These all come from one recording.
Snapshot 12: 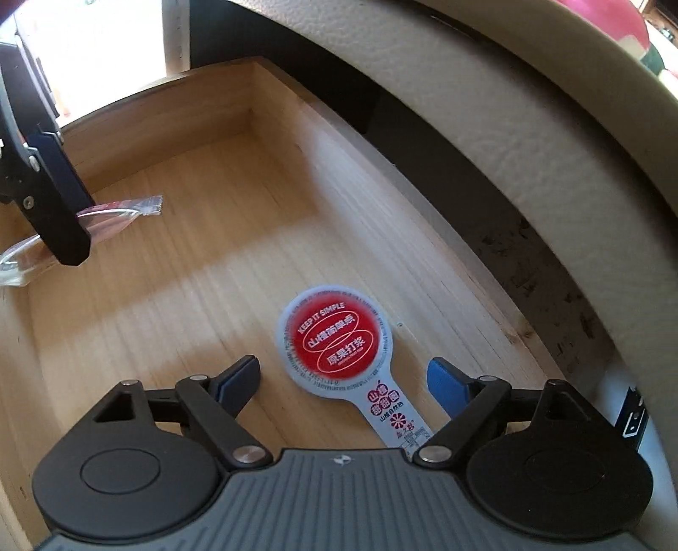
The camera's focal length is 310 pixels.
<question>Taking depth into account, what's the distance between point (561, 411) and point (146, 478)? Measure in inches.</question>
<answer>~4.3 inches</answer>
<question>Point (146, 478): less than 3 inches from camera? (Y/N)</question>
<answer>Y</answer>
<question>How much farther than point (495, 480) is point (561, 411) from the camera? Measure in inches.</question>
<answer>~1.1 inches</answer>
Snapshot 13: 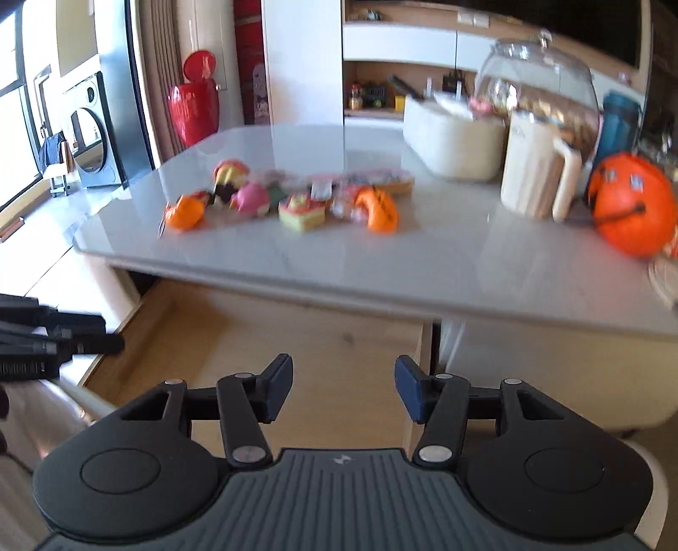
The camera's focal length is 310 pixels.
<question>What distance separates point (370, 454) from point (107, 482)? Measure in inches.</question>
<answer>~2.1 inches</answer>
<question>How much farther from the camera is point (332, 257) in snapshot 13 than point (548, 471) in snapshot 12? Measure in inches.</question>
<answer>10.4 inches</answer>
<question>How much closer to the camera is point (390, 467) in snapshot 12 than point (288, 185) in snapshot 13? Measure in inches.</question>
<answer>13.0 inches</answer>
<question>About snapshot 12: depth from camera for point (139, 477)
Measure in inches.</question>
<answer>~1.7 inches</answer>
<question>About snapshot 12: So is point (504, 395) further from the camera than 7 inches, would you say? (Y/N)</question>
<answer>N</answer>
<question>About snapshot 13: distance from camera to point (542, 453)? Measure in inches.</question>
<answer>~2.0 inches</answer>
